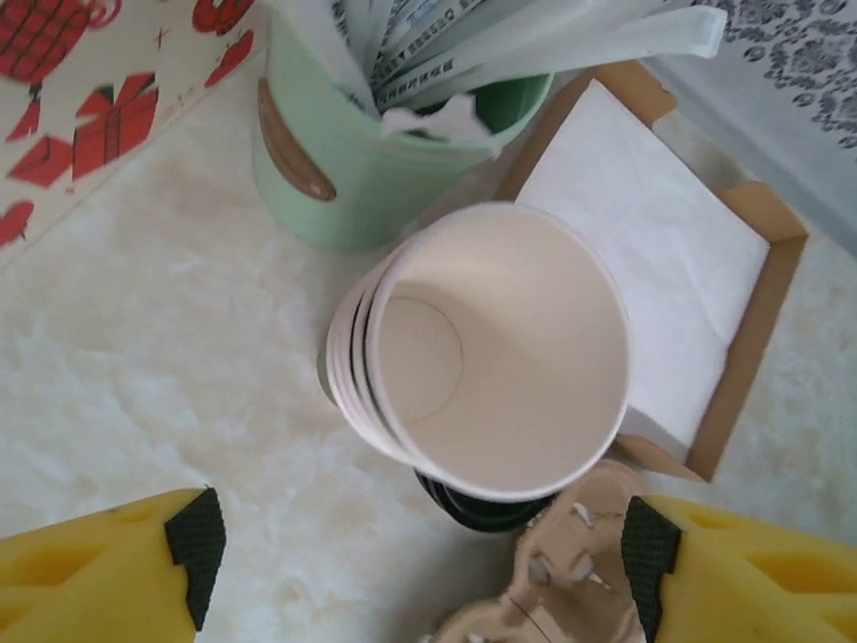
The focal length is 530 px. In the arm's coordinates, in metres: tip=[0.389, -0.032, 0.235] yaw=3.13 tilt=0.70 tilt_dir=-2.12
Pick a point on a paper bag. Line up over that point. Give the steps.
Paper bag: at (81, 134)
Where the gripper would land: (265, 431)
Gap right in the image ≈ -0.093 m
Gap up in the image ≈ 0.133 m
Image right, in the arm's axes = (cos(yaw), sin(yaw)) = (cos(3.13), sin(3.13)) = (-1.000, 0.012)
Image up, in the arm's axes = (-sin(yaw), cos(yaw)) = (-0.012, -1.000)
Move = gap right × image right + gap up × image up = -0.093 × (-1.000, 0.012) + 0.133 × (-0.012, -1.000) = (0.091, -0.134) m
Goal = tip + move = (0.389, -0.032) + (0.091, -0.134) = (0.480, -0.166) m
Distance to move = √(0.091² + (-0.134)²) = 0.162 m
Lined up already (within 0.02 m)? 0.162 ≥ 0.02, so no
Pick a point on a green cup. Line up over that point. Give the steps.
Green cup: at (335, 174)
Where the gripper would land: (265, 431)
Gap right in the image ≈ 0.009 m
Gap up in the image ≈ 0.111 m
Image right, in the arm's axes = (cos(yaw), sin(yaw)) = (cos(3.13), sin(3.13)) = (-1.000, 0.012)
Image up, in the arm's axes = (-sin(yaw), cos(yaw)) = (-0.012, -1.000)
Move = gap right × image right + gap up × image up = 0.009 × (-1.000, 0.012) + 0.111 × (-0.012, -1.000) = (-0.010, -0.111) m
Goal = tip + move = (0.389, -0.032) + (-0.010, -0.111) = (0.379, -0.143) m
Distance to move = √((-0.010)² + (-0.111)²) = 0.111 m
Lined up already (within 0.02 m)? 0.111 ≥ 0.02, so no
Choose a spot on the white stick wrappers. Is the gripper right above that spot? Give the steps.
White stick wrappers: at (442, 34)
Where the gripper would land: (265, 431)
Gap right in the image ≈ 0.047 m
Gap up in the image ≈ 0.171 m
Image right, in the arm's axes = (cos(yaw), sin(yaw)) = (cos(3.13), sin(3.13)) = (-1.000, 0.012)
Image up, in the arm's axes = (-sin(yaw), cos(yaw)) = (-0.012, -1.000)
Move = gap right × image right + gap up × image up = 0.047 × (-1.000, 0.012) + 0.171 × (-0.012, -1.000) = (-0.049, -0.170) m
Goal = tip + move = (0.389, -0.032) + (-0.049, -0.170) = (0.340, -0.202) m
Distance to move = √((-0.049)² + (-0.170)²) = 0.177 m
Lined up (within 0.02 m)? 0.177 ≥ 0.02, so no
